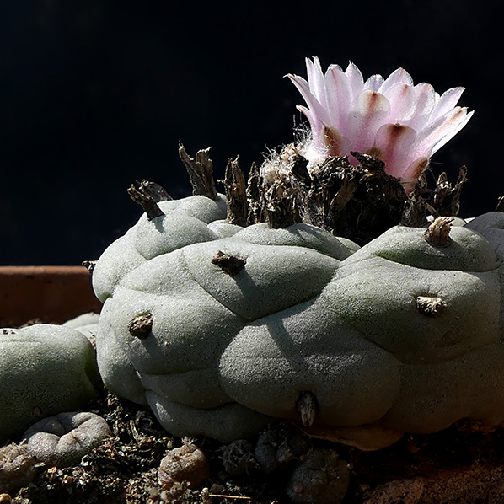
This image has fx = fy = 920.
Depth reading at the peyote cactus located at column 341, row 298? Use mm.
113 millimetres
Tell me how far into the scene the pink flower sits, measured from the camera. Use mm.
131 millimetres
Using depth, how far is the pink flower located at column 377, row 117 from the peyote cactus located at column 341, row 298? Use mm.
31 millimetres
